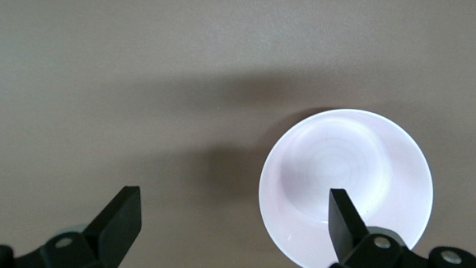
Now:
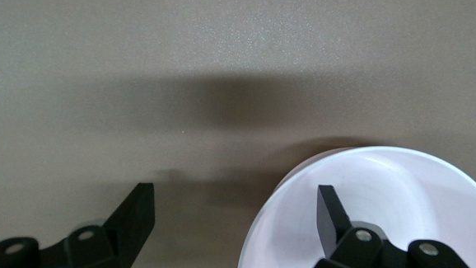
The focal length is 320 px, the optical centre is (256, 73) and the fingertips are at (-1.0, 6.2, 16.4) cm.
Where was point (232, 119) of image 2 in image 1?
[250, 99]
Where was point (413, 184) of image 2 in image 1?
[375, 137]
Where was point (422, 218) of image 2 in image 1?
[382, 160]
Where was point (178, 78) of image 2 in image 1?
[213, 73]
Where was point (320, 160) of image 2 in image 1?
[309, 122]
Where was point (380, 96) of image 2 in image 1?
[351, 78]
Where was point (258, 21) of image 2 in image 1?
[265, 31]
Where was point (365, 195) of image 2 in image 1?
[342, 146]
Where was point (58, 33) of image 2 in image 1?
[114, 46]
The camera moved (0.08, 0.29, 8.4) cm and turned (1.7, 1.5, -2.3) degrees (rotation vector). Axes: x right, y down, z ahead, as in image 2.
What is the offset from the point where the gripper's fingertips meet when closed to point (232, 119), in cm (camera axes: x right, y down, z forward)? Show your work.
Match in image 1: (250, 99)
Lens distortion: small, but the point shifts too little to triangulate reliably
Depth ≈ 17.8 cm
Right of the camera = (x - centre x) * depth / focal length = (232 - 256) * 17.8 / 320 = -1.3 cm
Down from the camera = (y - centre y) * depth / focal length = (119 - 73) * 17.8 / 320 = 2.6 cm
Offset = (right, down, depth) - fingertips = (-1.3, 2.6, 17.8) - (-1.0, 6.2, 16.4) = (-0.3, -3.6, 1.4) cm
Between the fingers? no
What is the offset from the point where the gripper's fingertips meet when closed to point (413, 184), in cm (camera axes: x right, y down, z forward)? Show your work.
Match in image 1: (375, 137)
Lens distortion: small
Corrected for the turn = (375, 137) rotated by (-1.7, -1.5, 2.3) degrees = (363, 151)
Parallax in x = 363 - 413 = -50 px
Pixels from centre = 363 - 256 = 107 px
Depth = (focal length * move right - pixels from centre * move ahead) / parallax = (320 * 0.08 - 107 * 8.4) / (-50) = (25.6 - 898.8) / (-50) = -873.2 / (-50) = 17.5 cm
Right of the camera = (x - centre x) * depth / focal length = (413 - 256) * 17.5 / 320 = 8.6 cm
Down from the camera = (y - centre y) * depth / focal length = (184 - 73) * 17.5 / 320 = 6.1 cm
Offset = (right, down, depth) - fingertips = (8.6, 6.1, 17.5) - (-1.0, 6.2, 16.4) = (9.6, -0.1, 1.1) cm
Between the fingers? no
